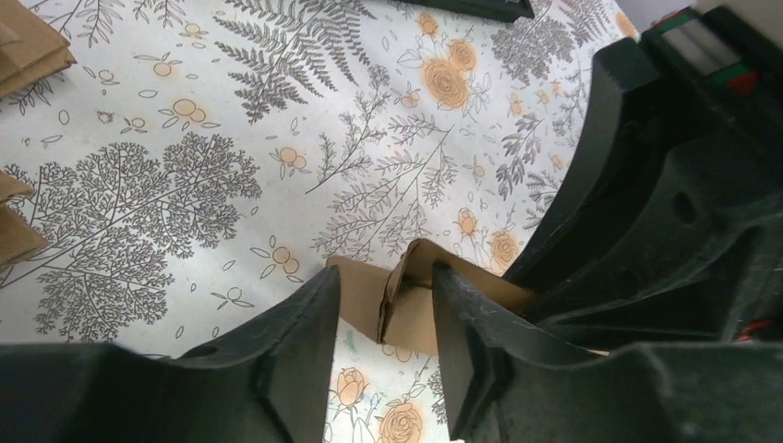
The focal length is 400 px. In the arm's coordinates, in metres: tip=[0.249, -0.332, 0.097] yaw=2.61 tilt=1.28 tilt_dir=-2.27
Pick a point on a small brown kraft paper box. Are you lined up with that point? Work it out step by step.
Small brown kraft paper box: at (384, 295)
Spot straight below the gripper: (380, 278)
Error right in the image ≈ 0.004 m
Error up in the image ≈ -0.006 m
Image right, in the arm's axes = (cos(yaw), sin(yaw)) = (cos(2.61), sin(2.61)) = (-0.862, 0.507)
Image up, in the arm's axes = (-sin(yaw), cos(yaw)) = (-0.507, -0.862)
Move = error right × image right + error up × image up = 0.004 × (-0.862, 0.507) + (-0.006) × (-0.507, -0.862) = (0.000, 0.007) m
Target = tip + move = (0.249, -0.332) + (0.000, 0.007) = (0.249, -0.325) m
Distance to move = √(0.000² + 0.007²) = 0.007 m
Lined up (within 0.02 m)? 0.007 < 0.02, so yes
